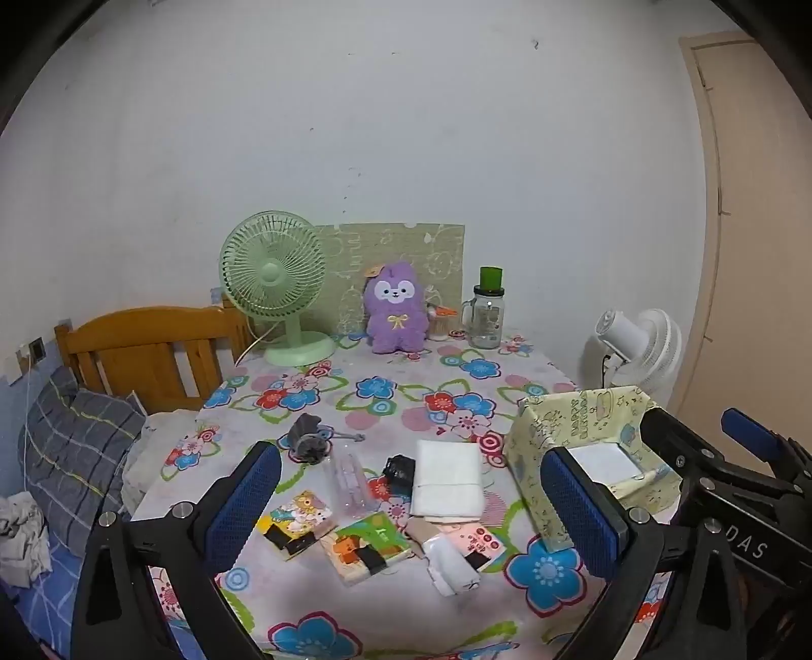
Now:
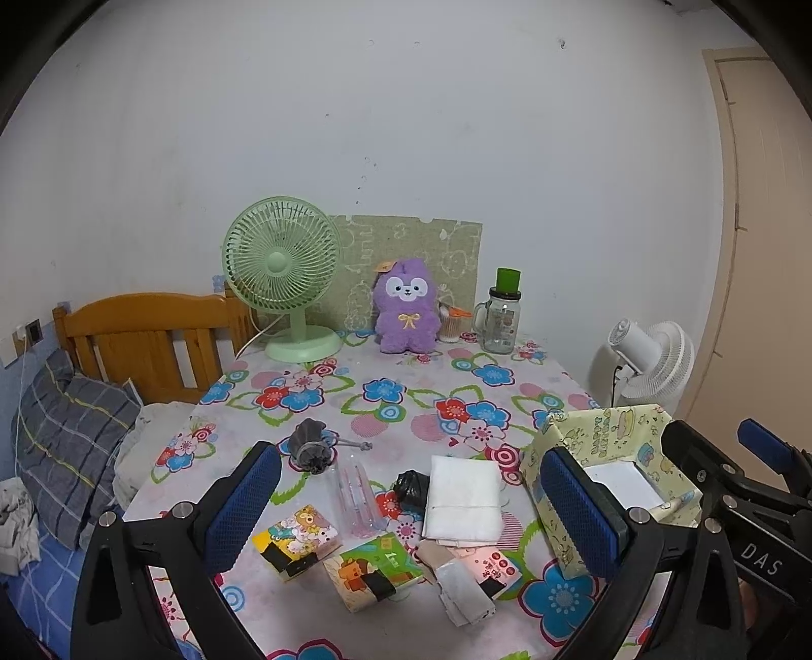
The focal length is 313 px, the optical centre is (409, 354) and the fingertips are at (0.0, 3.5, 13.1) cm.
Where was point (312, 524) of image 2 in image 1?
[310, 506]
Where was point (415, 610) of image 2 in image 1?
[405, 582]
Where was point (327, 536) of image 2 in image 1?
[323, 516]
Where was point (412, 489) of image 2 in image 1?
[399, 471]
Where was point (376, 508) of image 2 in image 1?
[368, 491]
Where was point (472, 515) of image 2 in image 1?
[455, 492]
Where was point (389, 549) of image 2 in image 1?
[379, 525]
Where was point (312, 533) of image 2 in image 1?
[309, 514]
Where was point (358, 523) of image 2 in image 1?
[351, 504]
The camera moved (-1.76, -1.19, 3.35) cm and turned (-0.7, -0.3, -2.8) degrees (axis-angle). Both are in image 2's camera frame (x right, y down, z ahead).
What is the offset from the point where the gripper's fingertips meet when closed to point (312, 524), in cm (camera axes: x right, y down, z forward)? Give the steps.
Same point in image 1: (310, 506)
Lens distortion: too large to triangulate
Depth by eye ~ 25.1 cm
Right of the camera ~ -9.0 cm
Down from the camera ~ 15.8 cm
From the fingertips = (right, down, depth) - fingertips = (-9.0, 15.8, 25.1) - (0.0, 3.5, 13.1) = (-9.0, 12.3, 12.0) cm
Between the fingers? no
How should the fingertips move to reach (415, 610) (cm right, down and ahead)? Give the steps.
Same point in image 1: (405, 582)
Lens distortion: too large to triangulate
Depth by eye ~ 19.9 cm
Right of the camera ~ 0.6 cm
Down from the camera ~ 21.6 cm
From the fingertips = (right, down, depth) - fingertips = (0.6, 21.6, 19.9) - (0.0, 3.5, 13.1) = (0.6, 18.1, 6.8) cm
Between the fingers? no
